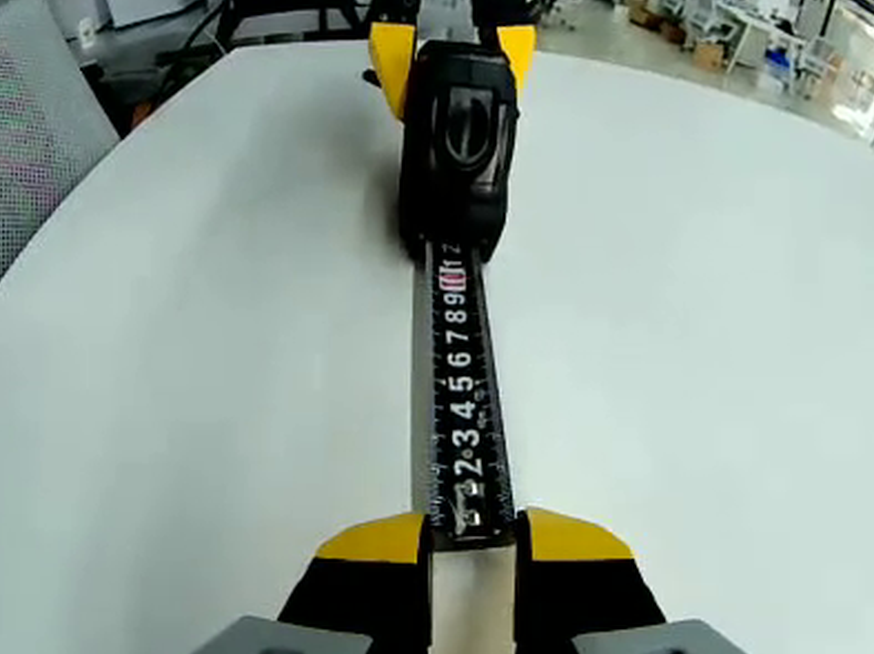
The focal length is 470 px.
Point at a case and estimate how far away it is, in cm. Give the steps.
Location: (460, 149)
Edge pixels: (405, 141), (514, 147)
Apparent size = √((514 − 405)² + (147 − 141)²) = 109 px
Actual size ≈ 4.5 cm
Depth = focal length × actual size ÷ apparent size = 470 × 4.5 ÷ 109 = 19.4 cm
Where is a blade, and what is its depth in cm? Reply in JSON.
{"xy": [464, 417], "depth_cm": 14.0}
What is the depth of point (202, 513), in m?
0.115
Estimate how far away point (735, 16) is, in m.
3.484
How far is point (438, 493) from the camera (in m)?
0.120
